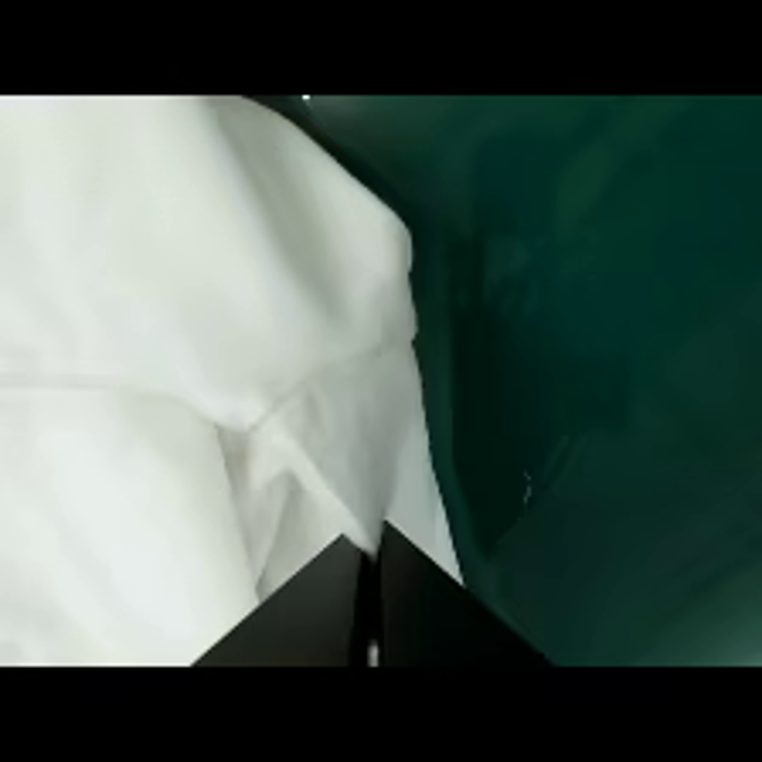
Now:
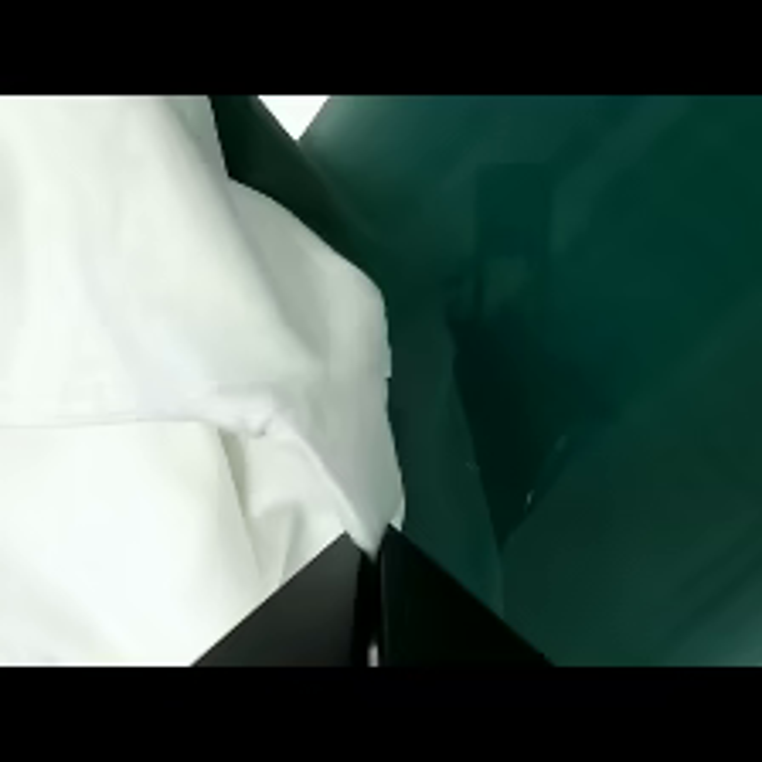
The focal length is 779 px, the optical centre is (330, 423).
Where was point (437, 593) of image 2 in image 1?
on the gripper
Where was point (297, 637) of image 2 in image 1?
on the gripper
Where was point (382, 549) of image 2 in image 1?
on the gripper
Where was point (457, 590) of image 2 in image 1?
on the gripper
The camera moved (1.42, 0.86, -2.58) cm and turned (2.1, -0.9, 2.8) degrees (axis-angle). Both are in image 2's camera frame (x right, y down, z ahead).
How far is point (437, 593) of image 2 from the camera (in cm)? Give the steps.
In image 1: it moves with the camera, so can't triangulate
Depth ~ 12.7 cm
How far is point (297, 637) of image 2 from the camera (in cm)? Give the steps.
In image 1: it moves with the camera, so can't triangulate
Depth ~ 11.2 cm
